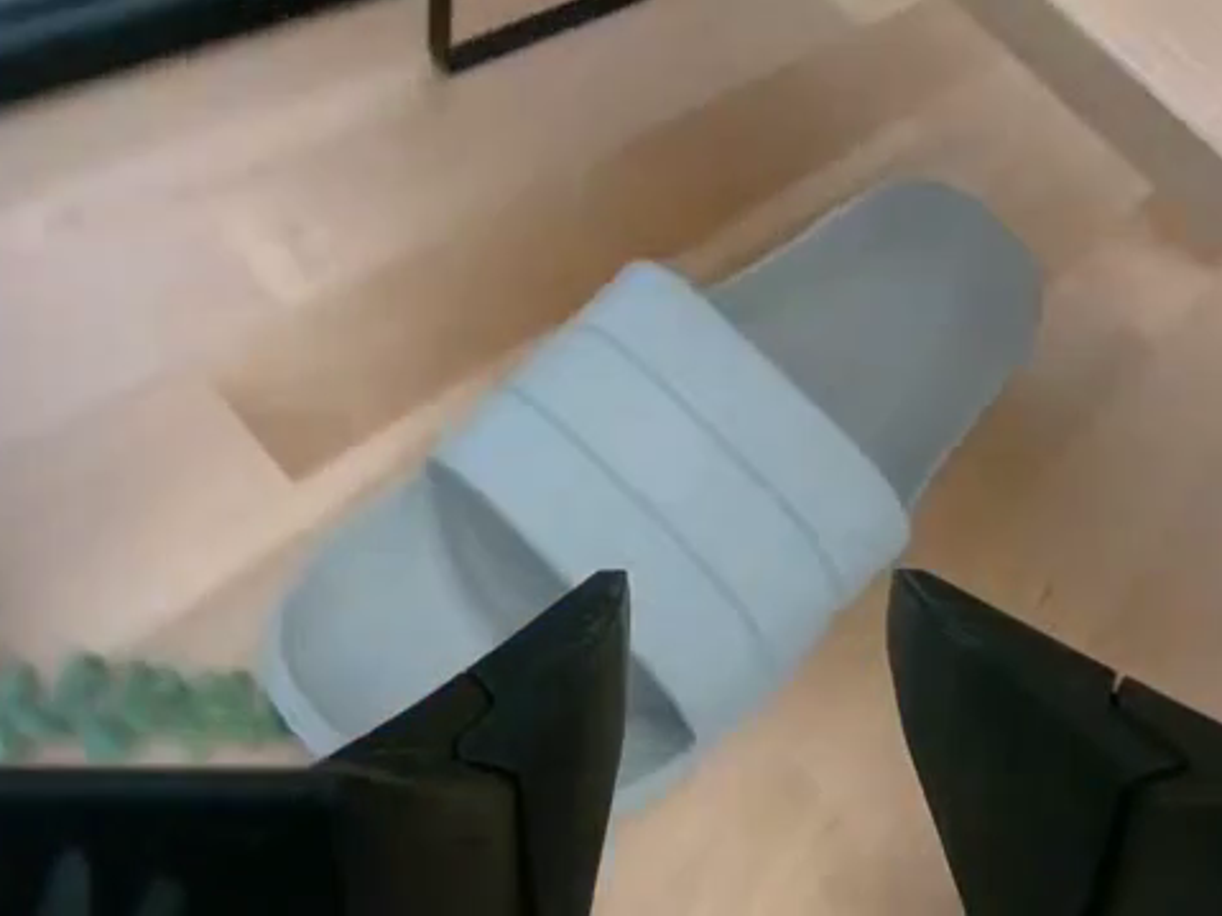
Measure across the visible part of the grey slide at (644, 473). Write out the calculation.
Real span ≈ 9.3 cm
Edges: (534, 353), (808, 653)
Span in the image = √((808 − 534)² + (653 − 353)²) = 406 px
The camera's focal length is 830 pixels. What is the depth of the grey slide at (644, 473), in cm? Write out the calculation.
Depth = focal length × real span / span in the image = 830 × 9.3 / 406 = 19.0 cm
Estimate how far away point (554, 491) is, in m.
0.180
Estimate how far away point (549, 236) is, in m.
0.277
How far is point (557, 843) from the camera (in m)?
0.072
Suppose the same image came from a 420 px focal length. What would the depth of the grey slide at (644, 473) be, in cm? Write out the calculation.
Depth = focal length × real span / span in the image = 420 × 9.3 / 406 = 9.6 cm
